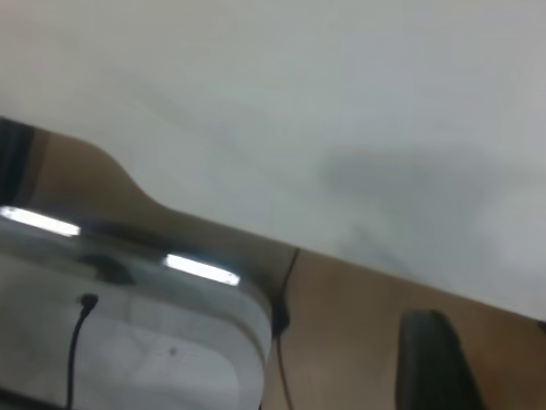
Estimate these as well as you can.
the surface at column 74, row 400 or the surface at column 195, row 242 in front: surface at column 74, row 400
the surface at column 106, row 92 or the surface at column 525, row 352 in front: surface at column 106, row 92
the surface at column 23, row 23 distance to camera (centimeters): 40.7
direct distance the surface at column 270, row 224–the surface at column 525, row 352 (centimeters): 100.6
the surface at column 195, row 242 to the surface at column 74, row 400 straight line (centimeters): 47.8
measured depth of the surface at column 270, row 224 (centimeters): 41.1
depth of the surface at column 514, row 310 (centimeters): 41.0
